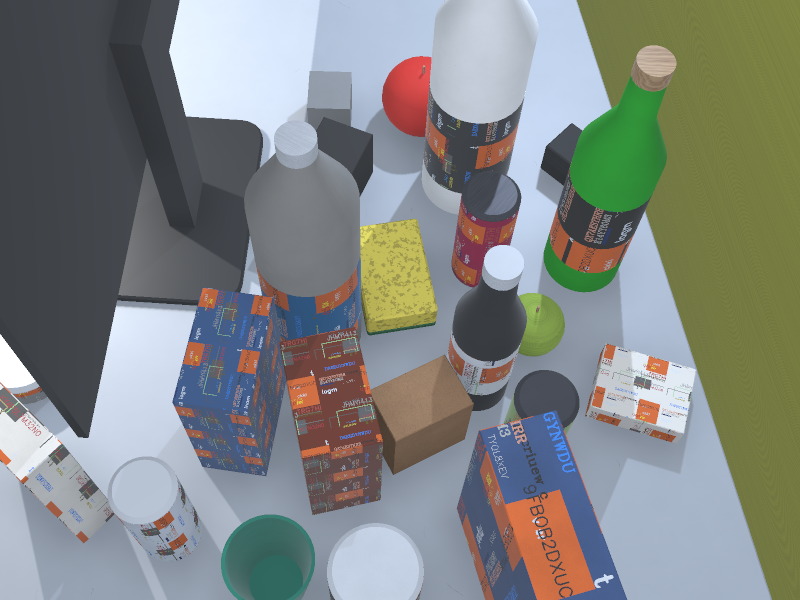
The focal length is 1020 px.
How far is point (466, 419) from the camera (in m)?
0.884
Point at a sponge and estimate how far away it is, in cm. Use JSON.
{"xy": [395, 278], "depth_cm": 97.3}
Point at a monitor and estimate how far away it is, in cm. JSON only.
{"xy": [87, 181], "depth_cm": 75.4}
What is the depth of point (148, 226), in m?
1.018
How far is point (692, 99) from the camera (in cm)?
136.2
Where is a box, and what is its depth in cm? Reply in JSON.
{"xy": [421, 413], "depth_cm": 84.9}
